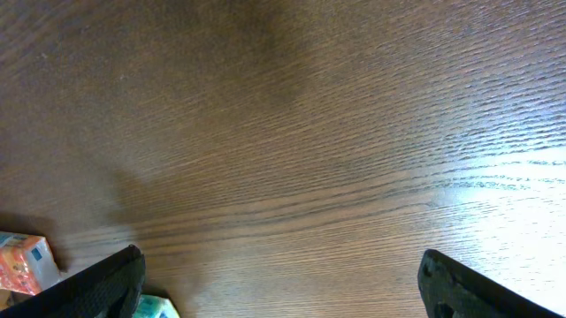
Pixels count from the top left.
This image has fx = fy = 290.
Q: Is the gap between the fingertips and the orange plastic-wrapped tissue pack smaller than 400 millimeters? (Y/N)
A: Y
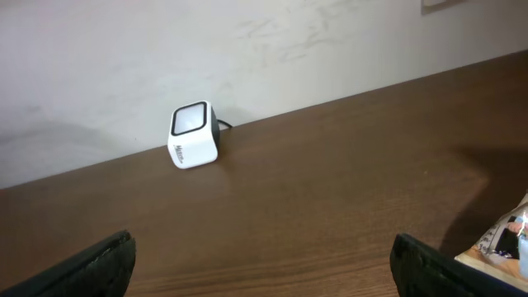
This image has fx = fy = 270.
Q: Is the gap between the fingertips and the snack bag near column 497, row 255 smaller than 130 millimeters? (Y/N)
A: N
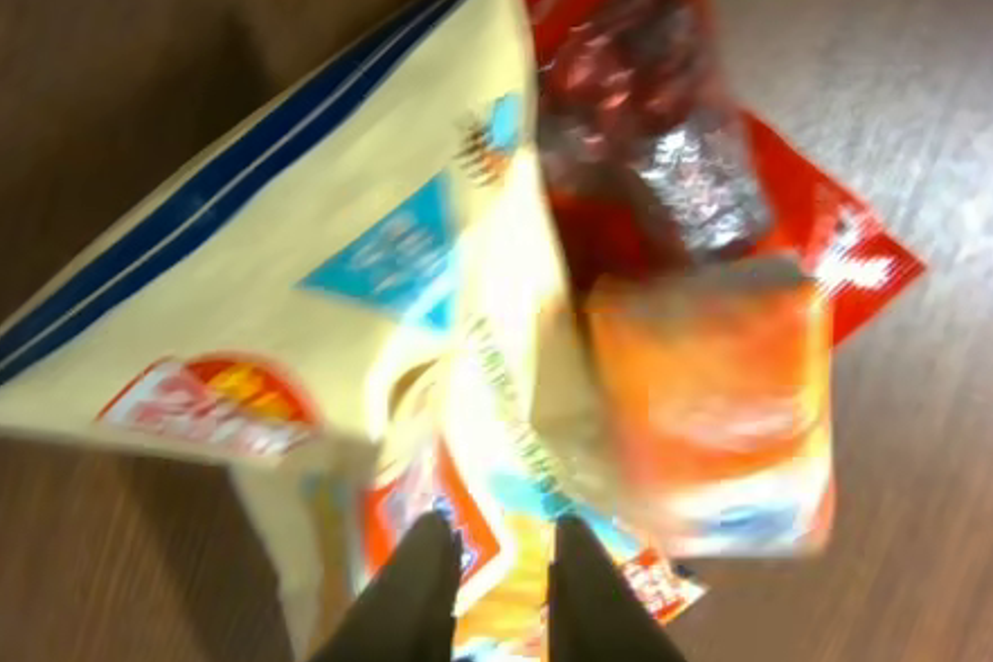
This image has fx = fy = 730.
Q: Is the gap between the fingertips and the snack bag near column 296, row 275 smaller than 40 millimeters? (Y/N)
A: N
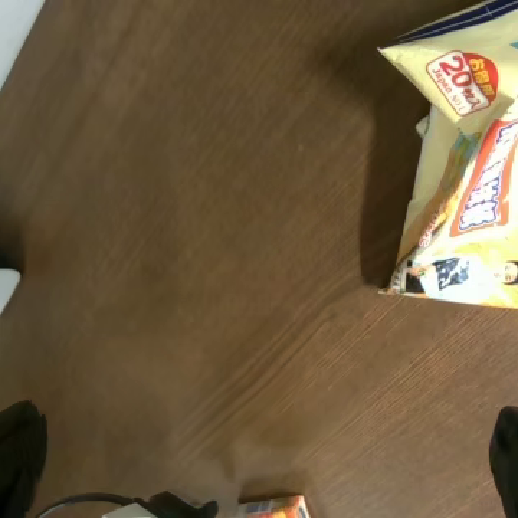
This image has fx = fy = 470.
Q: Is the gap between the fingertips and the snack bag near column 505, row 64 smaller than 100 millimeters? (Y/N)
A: N
